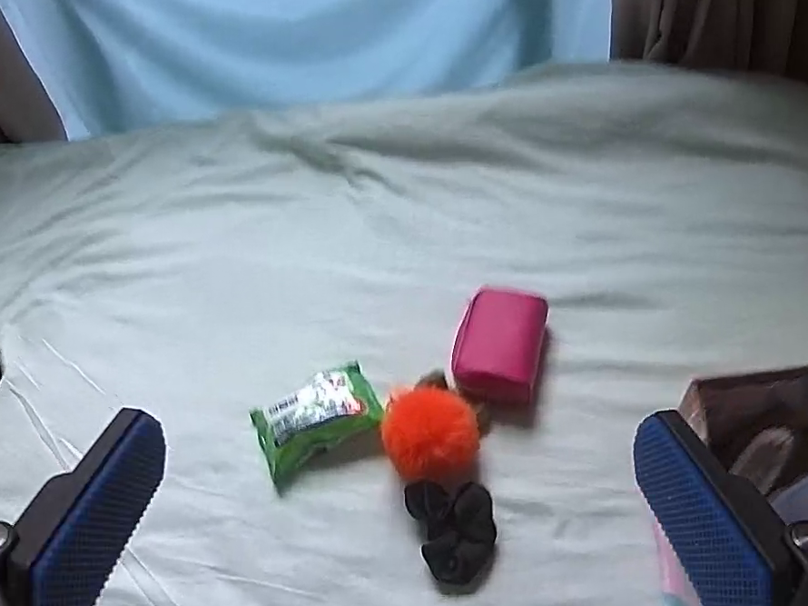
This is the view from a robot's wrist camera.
A person stands across from the camera looking straight at it. To that person, is the green packet at (336, 405) on the left or right side of the pink pouch? right
When the pink pouch is spotted after the green packet at (336, 405) during a straight side-to-side glance across the photo, toward which side, right or left, is the glance moving? right
